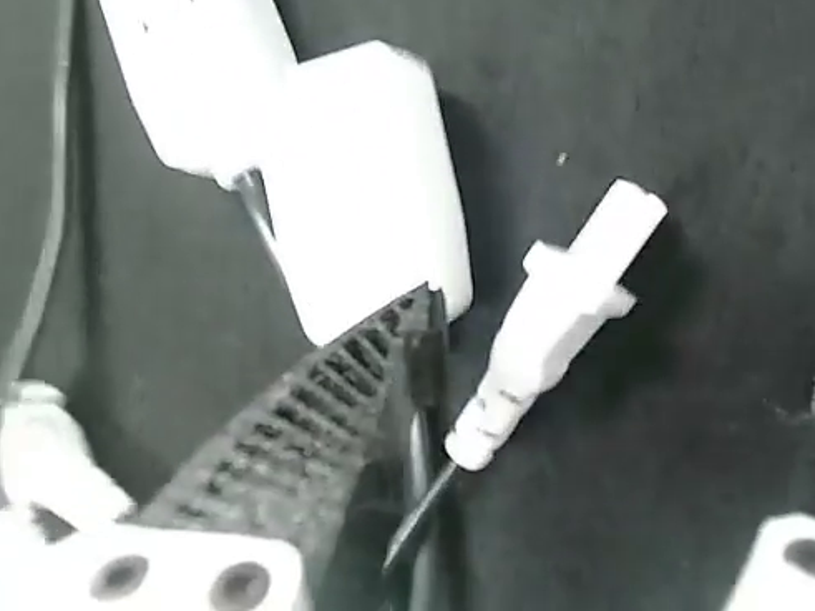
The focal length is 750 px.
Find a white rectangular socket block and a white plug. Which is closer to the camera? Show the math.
White rectangular socket block: at (203, 47), depth ≈ 15.4 cm
White plug: at (571, 291), depth ≈ 12.1 cm
Depths: 12.1 < 15.4
Answer: white plug
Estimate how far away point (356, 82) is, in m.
0.136
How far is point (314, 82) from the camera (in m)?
0.141
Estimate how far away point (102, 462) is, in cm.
16.3
